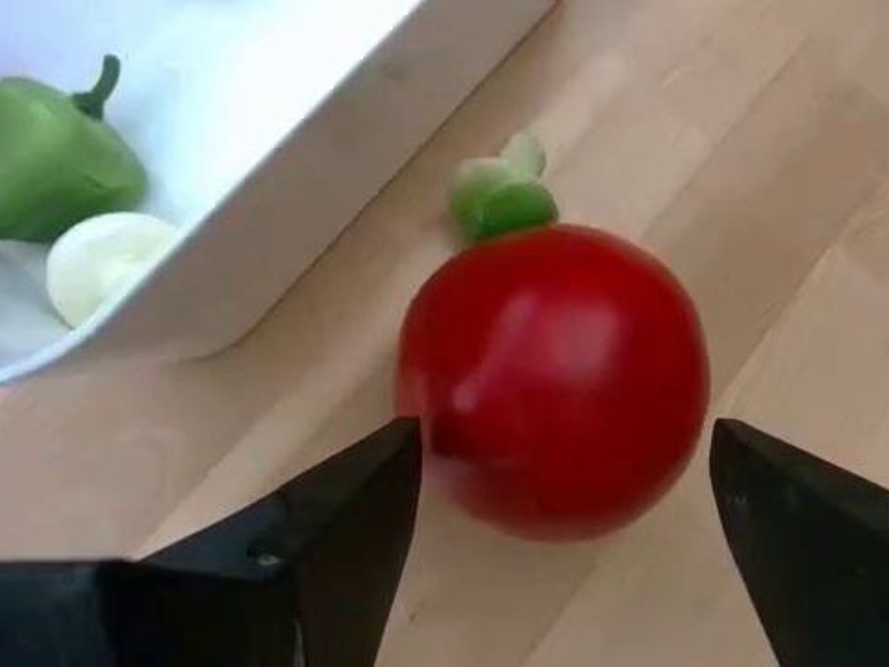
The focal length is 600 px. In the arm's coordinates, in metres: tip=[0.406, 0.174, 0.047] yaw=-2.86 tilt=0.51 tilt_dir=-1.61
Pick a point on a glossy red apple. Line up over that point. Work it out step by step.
Glossy red apple: at (554, 377)
Spot straight below the gripper: (571, 444)
Offset right in the image ≈ -0.005 m
Offset up in the image ≈ 0.012 m
Image right, in the arm's axes = (cos(yaw), sin(yaw)) = (cos(-2.86), sin(-2.86)) = (-0.961, -0.278)
Image up, in the arm's axes = (-sin(yaw), cos(yaw)) = (0.278, -0.961)
Move = offset right * image right + offset up * image up = -0.005 * (-0.961, -0.278) + 0.012 * (0.278, -0.961) = (0.008, -0.010) m
Target = tip + move = (0.406, 0.174) + (0.008, -0.010) = (0.414, 0.164) m
Distance to move = sqrt(0.008^2 + (-0.010)^2) = 0.013 m
Lined up already (within 0.02 m)? 0.013 < 0.02, so yes
